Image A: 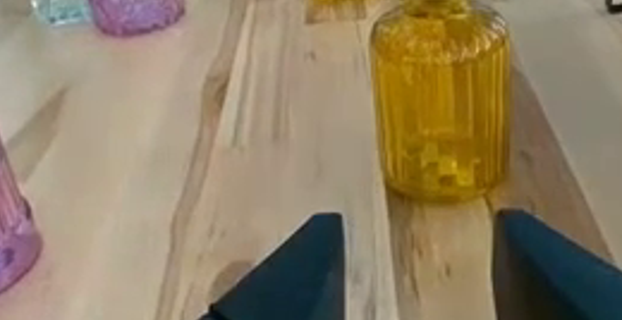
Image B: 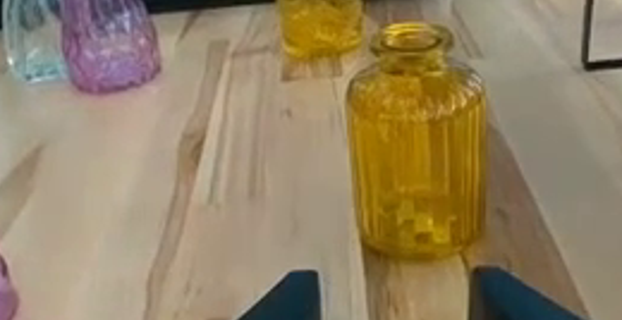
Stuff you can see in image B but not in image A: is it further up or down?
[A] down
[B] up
B
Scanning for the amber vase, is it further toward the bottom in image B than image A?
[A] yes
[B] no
A
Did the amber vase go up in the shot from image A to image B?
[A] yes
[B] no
B
